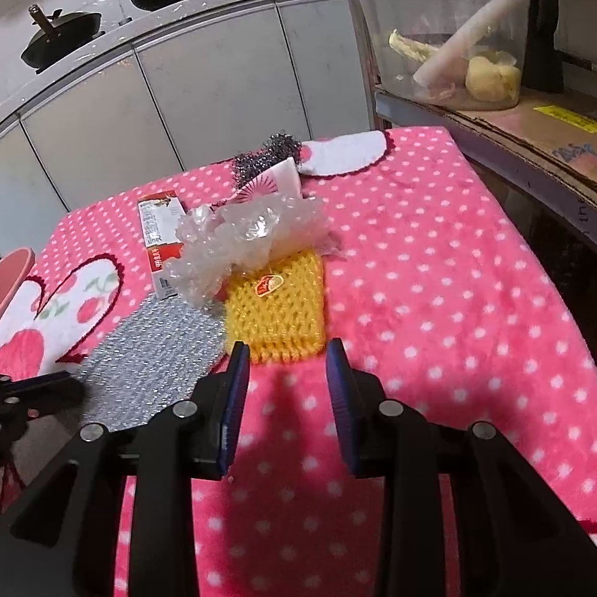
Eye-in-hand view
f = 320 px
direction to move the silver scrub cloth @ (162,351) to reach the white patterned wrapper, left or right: right
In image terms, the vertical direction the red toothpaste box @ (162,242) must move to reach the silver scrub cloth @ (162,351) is down.
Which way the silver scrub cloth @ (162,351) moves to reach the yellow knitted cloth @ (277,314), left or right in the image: right.
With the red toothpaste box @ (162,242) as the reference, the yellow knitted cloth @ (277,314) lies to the right in the picture.
